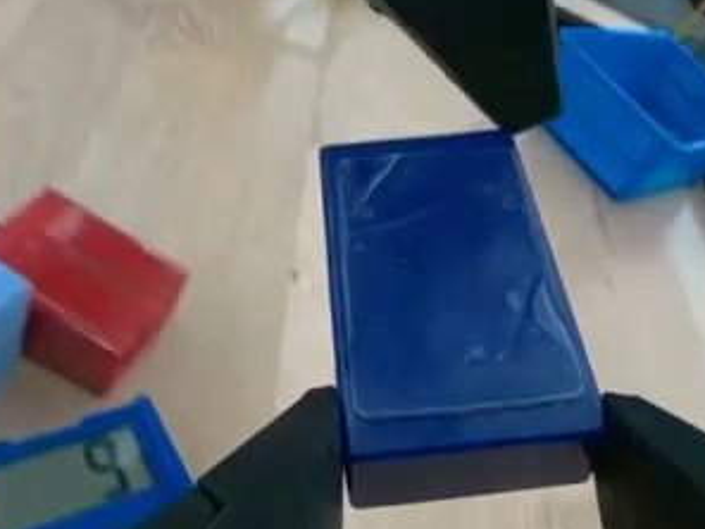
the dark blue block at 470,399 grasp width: 3 centimetres.
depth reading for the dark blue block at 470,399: 10 centimetres.
